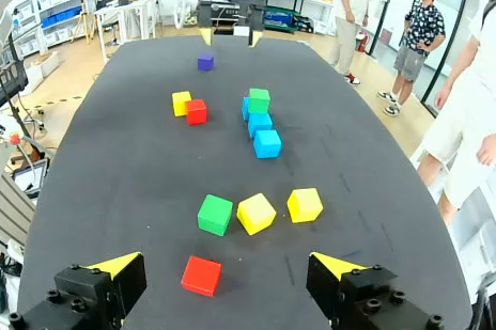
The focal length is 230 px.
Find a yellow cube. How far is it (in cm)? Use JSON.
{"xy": [305, 205], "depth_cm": 24.8}
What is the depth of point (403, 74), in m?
1.575
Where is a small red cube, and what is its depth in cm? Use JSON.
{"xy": [202, 272], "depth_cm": 19.2}
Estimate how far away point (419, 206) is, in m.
0.297
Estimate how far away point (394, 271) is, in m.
0.227
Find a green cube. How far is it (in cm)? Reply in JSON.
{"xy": [214, 214], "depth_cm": 23.2}
